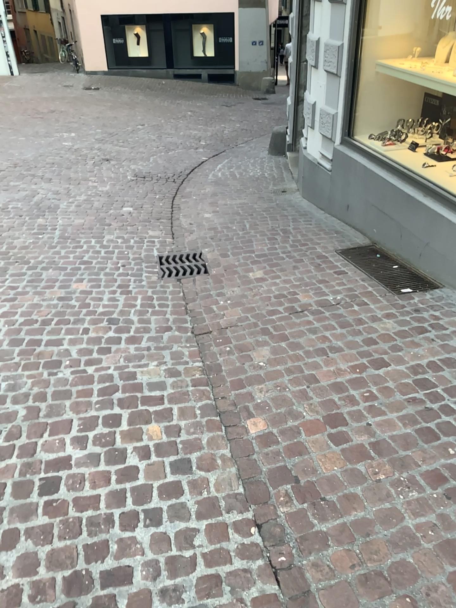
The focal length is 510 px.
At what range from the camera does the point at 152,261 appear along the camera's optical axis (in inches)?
160

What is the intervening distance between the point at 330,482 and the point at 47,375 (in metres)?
1.50

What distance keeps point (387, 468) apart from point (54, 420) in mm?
1436

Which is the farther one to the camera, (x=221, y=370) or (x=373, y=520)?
(x=221, y=370)

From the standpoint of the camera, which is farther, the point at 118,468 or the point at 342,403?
the point at 342,403

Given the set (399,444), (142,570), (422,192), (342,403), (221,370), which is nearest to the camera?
(142,570)

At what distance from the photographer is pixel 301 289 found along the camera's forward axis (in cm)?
350

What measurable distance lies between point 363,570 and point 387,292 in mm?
2098

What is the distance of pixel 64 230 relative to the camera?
4598 millimetres

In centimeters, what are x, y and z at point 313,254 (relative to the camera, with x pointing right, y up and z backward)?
(69, 35, -409)

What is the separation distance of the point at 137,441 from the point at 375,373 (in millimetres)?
1215

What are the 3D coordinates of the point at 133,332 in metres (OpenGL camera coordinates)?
(-0.56, -0.21, -3.04)

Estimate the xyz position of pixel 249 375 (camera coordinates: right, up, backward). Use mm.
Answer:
(116, -403, -2637)

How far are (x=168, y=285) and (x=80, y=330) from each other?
2.75 ft

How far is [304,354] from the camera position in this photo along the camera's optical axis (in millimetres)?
2775

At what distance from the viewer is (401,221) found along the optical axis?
374cm

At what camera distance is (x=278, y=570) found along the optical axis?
166 cm

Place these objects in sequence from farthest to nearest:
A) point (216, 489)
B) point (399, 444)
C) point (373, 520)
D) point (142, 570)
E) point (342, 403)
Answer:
point (342, 403) → point (399, 444) → point (216, 489) → point (373, 520) → point (142, 570)

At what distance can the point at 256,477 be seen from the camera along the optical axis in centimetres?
201

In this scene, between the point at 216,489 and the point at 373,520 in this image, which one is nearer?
the point at 373,520

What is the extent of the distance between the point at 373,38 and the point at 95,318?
3.20 metres

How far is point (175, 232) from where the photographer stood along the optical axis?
463 centimetres

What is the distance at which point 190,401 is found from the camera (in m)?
2.45
